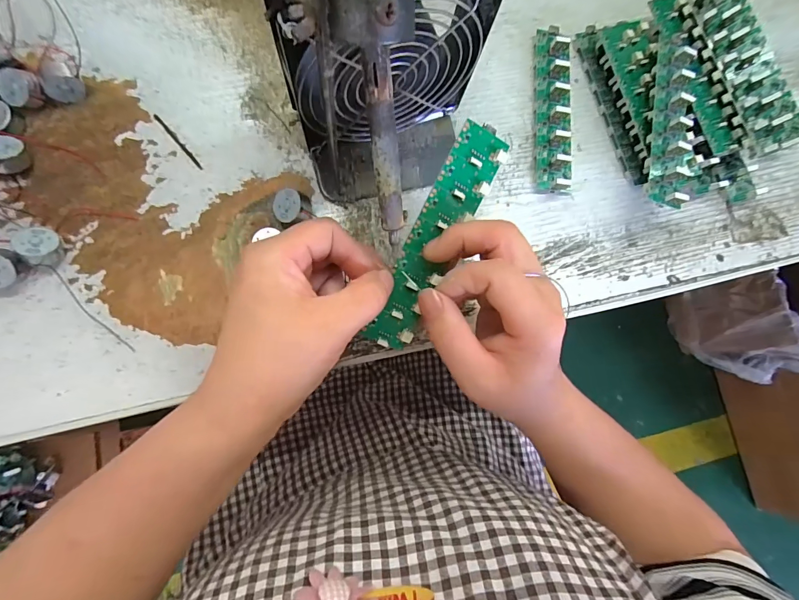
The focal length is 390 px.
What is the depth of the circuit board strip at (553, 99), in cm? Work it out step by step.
Edges: (553, 26), (553, 191)
Actual size ≈ 13.1 cm
Apparent size = 191 - 26 = 165 px
Depth = focal length · actual size / apparent size = 390 · 13.1 / 165 = 31.0 cm
